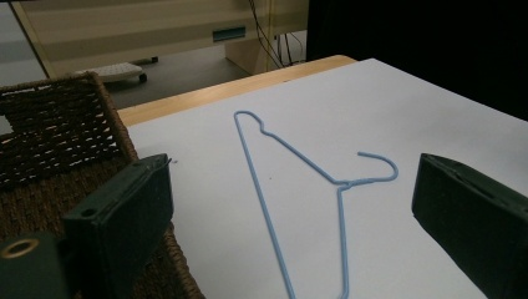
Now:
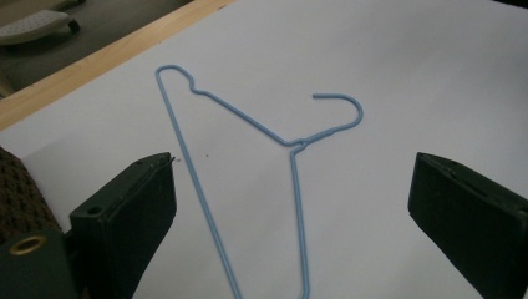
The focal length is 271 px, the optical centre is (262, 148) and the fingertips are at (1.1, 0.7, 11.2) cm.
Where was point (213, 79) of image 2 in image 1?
[278, 126]
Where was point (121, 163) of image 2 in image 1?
[203, 172]
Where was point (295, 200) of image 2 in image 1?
[340, 224]
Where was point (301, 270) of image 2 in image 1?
[343, 276]
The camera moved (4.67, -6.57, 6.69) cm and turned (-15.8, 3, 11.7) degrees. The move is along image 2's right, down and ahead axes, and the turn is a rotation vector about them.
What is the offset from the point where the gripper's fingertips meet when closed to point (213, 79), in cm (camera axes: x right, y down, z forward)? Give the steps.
Same point in image 1: (278, 126)
Lens distortion: small
With the camera's turn undone = (278, 126) rotated by (15.8, -3, -11.7) degrees = (251, 46)
Parallax in x = 251 - 213 = 38 px
Pixels from centre = 251 - 262 = -11 px
Depth = (focal length · move right - pixels from centre · move ahead) / parallax = (271 · 4.67 - (-11) · 6.69) / 38 = (1265.57 - (-73.59)) / 38 = 1339.16 / 38 = 35.2 cm
Right of the camera = (x - centre x) · depth / focal length = (213 - 262) · 35.2 / 271 = -6.4 cm
Down from the camera = (y - centre y) · depth / focal length = (79 - 148) · 35.2 / 271 = -9.0 cm
From the fingertips = (right, down, depth) - fingertips = (-6.4, -9.0, 35.2) - (1.1, 0.7, 11.2) = (-7.5, -9.7, 24.0) cm
If I closed now, would that point be between the fingertips? no
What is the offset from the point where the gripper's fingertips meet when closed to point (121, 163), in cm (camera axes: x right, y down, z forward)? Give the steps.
Same point in image 1: (203, 172)
Lens distortion: small
With the camera's turn undone = (203, 172) rotated by (15.8, -3, -11.7) degrees = (186, 110)
Parallax in x = 186 - 121 = 65 px
Pixels from centre = 186 - 262 = -76 px
Depth = (focal length · move right - pixels from centre · move ahead) / parallax = (271 · 4.67 - (-76) · 6.69) / 65 = (1265.57 - (-508.44)) / 65 = 1774.01 / 65 = 27.3 cm
Right of the camera = (x - centre x) · depth / focal length = (121 - 262) · 27.3 / 271 = -14.2 cm
Down from the camera = (y - centre y) · depth / focal length = (163 - 148) · 27.3 / 271 = 1.5 cm
From the fingertips = (right, down, depth) - fingertips = (-14.2, 1.5, 27.3) - (1.1, 0.7, 11.2) = (-15.3, 0.8, 16.1) cm
If I closed now, would that point be between the fingertips? no
